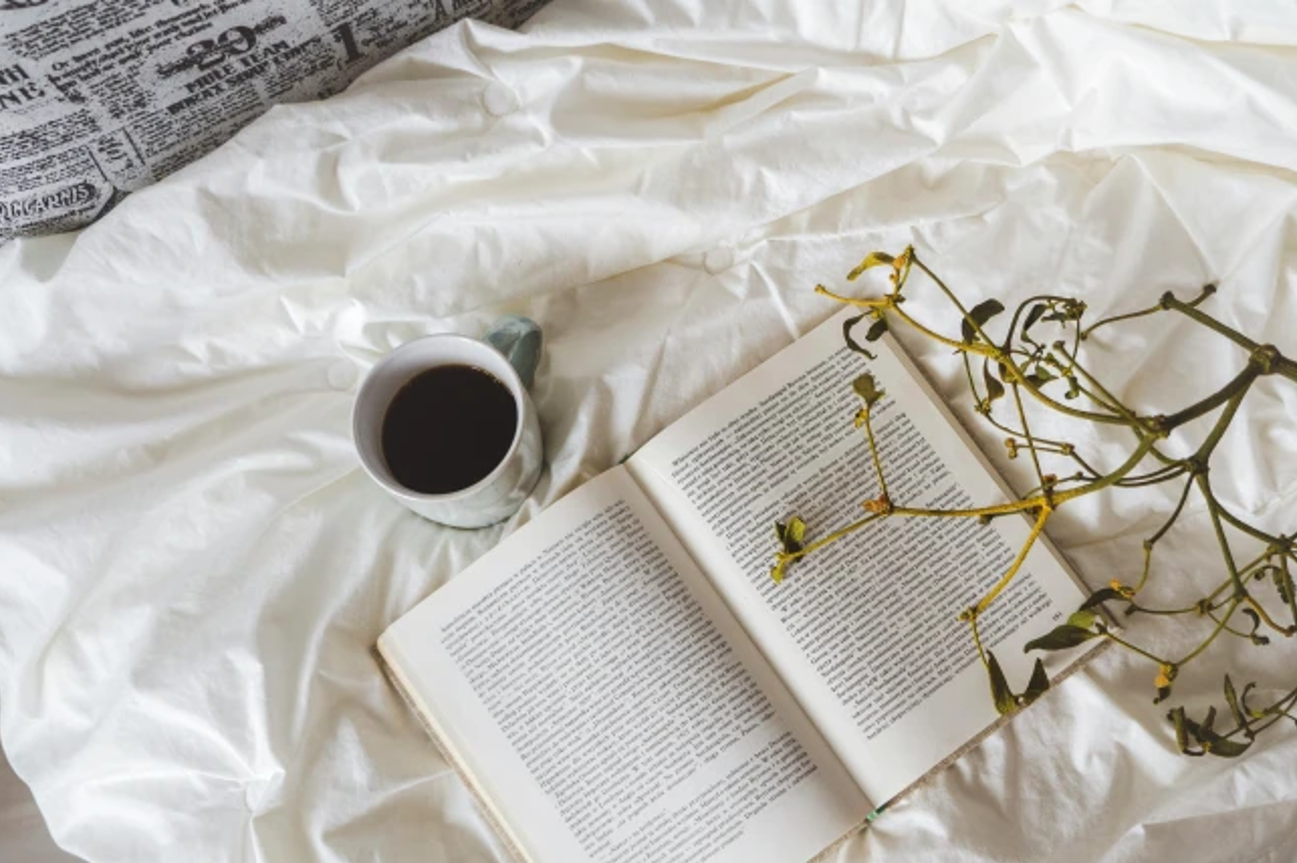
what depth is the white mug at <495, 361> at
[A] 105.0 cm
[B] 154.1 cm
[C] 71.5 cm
C
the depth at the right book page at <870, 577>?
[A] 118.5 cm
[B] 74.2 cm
B
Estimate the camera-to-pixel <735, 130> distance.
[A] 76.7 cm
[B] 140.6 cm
A
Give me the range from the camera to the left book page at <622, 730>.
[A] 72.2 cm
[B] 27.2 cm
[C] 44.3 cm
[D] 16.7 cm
A
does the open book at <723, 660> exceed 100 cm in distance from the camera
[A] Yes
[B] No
B
